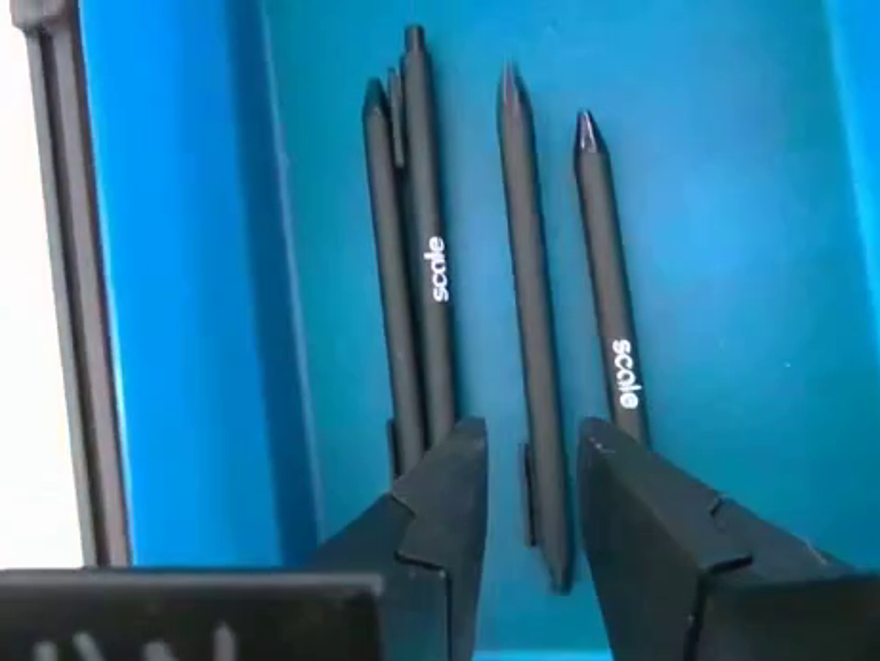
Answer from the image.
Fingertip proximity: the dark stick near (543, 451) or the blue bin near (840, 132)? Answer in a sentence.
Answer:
Considering the dark stick near (543, 451) and the blue bin, the one nearest the gripper tips turns out to be the dark stick.
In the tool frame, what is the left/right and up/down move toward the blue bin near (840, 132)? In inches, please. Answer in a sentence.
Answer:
The in-plane displacement from the gripper axis to the blue bin near (840, 132) amounts to 3.4 inches right and 2.1 inches up.
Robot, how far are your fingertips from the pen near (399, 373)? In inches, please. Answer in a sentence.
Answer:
The straight-line distance between the gripper tips and the pen near (399, 373) is 3.2 inches.
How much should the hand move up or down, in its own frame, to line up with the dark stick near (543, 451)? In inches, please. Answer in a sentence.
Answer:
The gripper's vertical error to the dark stick near (543, 451), expressed in its own frame, is 1.2 inches down.
